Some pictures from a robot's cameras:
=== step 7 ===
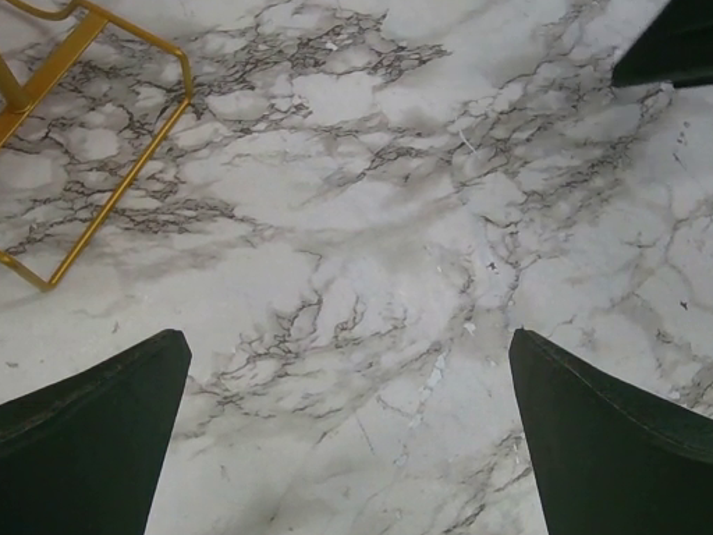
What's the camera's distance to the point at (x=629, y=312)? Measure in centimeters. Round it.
38

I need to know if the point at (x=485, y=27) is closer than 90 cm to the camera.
Yep

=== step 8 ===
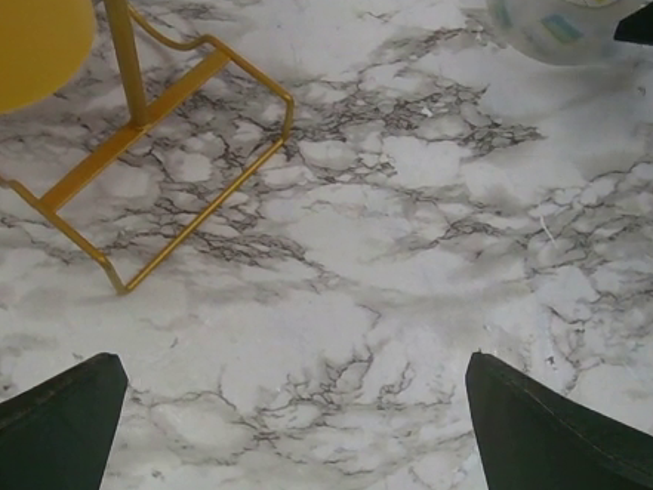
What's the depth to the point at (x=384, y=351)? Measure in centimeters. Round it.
36

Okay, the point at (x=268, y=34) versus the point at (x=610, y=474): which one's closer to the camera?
point at (x=610, y=474)

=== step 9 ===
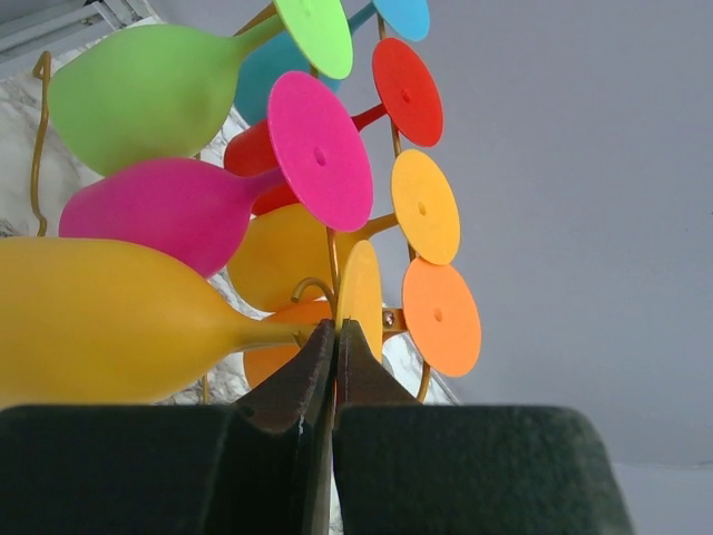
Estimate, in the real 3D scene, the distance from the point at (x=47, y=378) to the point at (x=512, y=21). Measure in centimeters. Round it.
49

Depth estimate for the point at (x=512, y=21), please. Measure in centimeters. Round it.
44

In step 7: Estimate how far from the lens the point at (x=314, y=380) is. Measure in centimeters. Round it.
33

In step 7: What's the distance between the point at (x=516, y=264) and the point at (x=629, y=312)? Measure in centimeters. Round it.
9

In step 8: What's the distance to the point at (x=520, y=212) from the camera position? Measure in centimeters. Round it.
41

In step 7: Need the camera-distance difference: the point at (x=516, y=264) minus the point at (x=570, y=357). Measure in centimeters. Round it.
26

